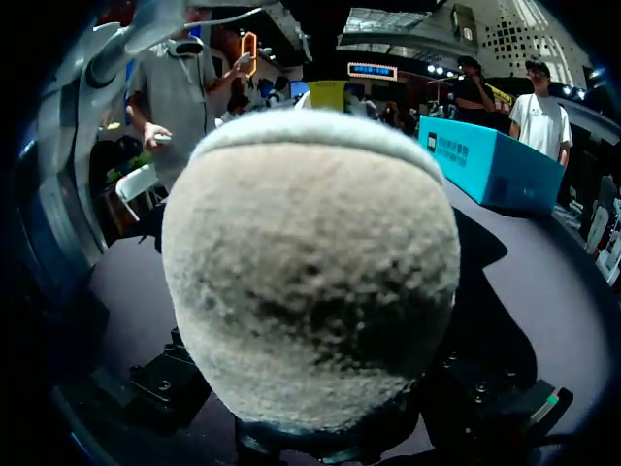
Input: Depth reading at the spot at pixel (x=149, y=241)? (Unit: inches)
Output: The depth of the spot at pixel (x=149, y=241) is 8in.
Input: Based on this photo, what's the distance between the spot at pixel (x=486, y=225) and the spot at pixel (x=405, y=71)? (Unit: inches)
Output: The real-world distance between the spot at pixel (x=486, y=225) and the spot at pixel (x=405, y=71) is approximately 276in.
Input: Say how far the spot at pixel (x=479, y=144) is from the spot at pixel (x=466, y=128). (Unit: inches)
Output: The distance from the spot at pixel (x=479, y=144) to the spot at pixel (x=466, y=128) is 2in.
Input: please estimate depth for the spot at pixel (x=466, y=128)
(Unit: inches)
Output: The z-distance from the camera to the spot at pixel (x=466, y=128) is 11in.
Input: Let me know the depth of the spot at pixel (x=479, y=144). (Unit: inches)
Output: From the viewpoint of this photo, the spot at pixel (x=479, y=144) is 10in away.
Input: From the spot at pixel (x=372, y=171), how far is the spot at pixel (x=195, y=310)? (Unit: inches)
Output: The spot at pixel (x=195, y=310) lies at a distance from the spot at pixel (x=372, y=171) of about 2in.
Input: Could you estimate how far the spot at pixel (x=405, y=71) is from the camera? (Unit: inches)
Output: The depth at the spot at pixel (x=405, y=71) is 173in.
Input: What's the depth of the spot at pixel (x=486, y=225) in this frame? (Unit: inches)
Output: The range from the camera to the spot at pixel (x=486, y=225) is 9in.
